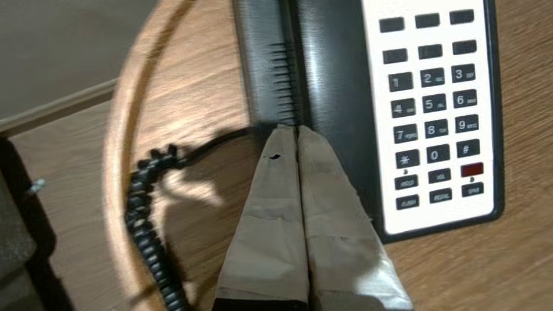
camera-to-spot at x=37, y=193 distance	793mm.
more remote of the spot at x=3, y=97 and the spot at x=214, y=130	The spot at x=3, y=97.
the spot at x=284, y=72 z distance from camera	216mm.
